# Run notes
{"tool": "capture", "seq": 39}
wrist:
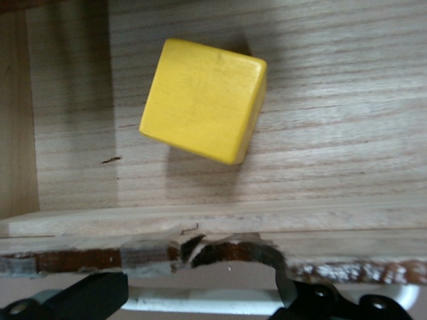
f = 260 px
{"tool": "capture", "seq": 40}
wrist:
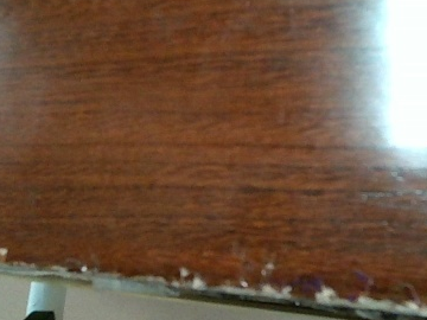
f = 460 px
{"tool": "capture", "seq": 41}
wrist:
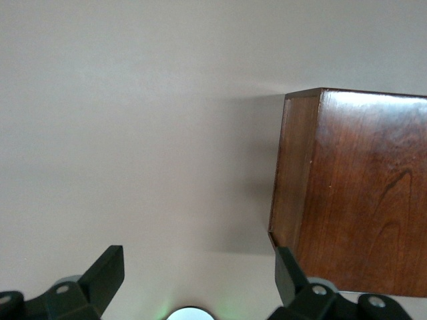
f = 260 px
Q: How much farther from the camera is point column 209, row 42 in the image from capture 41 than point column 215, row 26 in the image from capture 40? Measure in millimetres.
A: 461
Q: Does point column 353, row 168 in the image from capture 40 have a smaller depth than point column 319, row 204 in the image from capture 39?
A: Yes.
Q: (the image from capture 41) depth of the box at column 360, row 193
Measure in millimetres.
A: 416
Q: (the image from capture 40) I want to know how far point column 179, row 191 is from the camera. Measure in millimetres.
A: 100
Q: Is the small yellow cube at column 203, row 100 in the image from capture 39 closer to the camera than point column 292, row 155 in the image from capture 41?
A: Yes.
